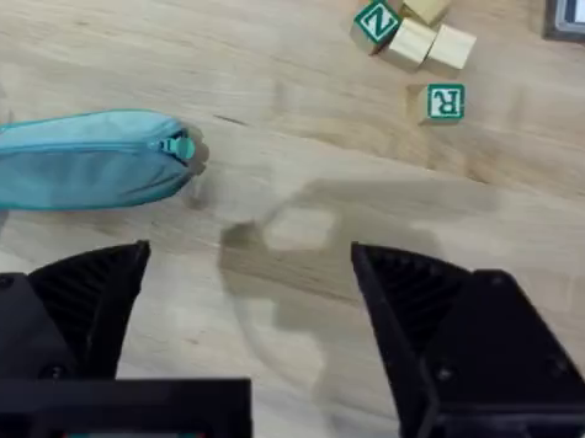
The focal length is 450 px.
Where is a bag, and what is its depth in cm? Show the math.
Pixel: (62, 161)
Opposite edges: (48, 120), (57, 209)
Apparent size = √((57 − 48)² + (209 − 120)²) = 89 px
True size ≈ 7.7 cm
Depth = focal length × true size / apparent size = 450 × 7.7 / 89 = 38.9 cm
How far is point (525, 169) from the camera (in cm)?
39.3
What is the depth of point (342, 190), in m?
0.410
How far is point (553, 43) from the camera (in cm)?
39.1
